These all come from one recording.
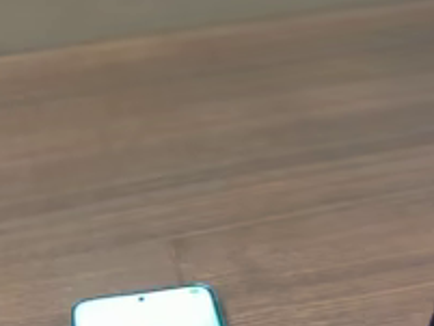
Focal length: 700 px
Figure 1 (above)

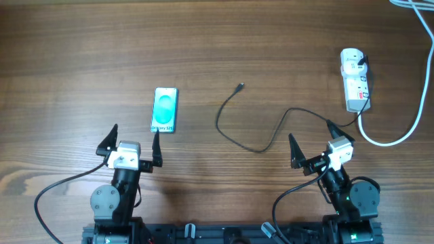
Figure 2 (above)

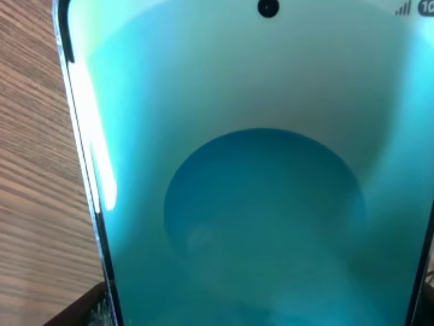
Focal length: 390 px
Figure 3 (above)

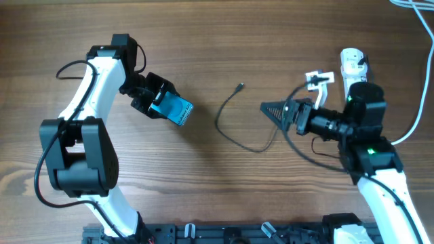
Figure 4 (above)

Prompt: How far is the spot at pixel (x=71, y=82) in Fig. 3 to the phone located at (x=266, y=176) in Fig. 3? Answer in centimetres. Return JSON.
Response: {"value_cm": 3.9}

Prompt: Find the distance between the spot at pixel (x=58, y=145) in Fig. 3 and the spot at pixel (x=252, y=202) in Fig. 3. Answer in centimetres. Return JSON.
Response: {"value_cm": 11.4}

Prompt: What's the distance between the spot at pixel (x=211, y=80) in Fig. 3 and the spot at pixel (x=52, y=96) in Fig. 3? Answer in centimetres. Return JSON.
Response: {"value_cm": 9.8}

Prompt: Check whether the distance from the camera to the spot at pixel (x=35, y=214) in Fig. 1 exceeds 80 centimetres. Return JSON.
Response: {"value": false}

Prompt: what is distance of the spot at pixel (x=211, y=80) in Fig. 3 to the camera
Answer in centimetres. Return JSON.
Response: {"value_cm": 6.9}

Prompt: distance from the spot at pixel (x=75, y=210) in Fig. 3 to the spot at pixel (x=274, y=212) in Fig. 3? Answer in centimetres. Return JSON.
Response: {"value_cm": 15.0}

